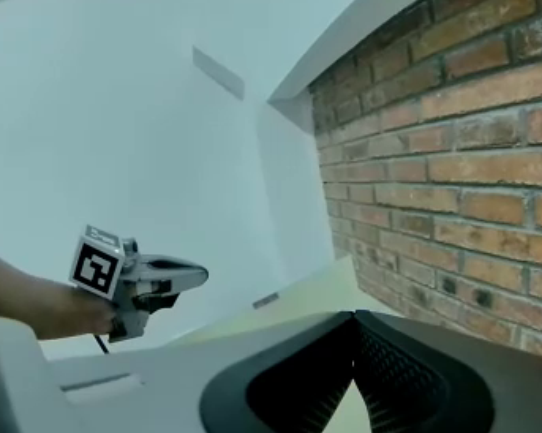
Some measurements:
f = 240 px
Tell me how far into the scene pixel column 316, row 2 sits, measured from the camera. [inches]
Close to 13.3 inches.
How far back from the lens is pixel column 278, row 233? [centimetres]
85.0 centimetres from the camera.
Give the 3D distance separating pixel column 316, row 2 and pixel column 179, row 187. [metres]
roughly 0.710 metres
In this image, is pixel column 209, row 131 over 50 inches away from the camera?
no
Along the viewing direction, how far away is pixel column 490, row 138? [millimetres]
I'd say 233 millimetres.
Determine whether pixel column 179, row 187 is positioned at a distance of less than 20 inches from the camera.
no
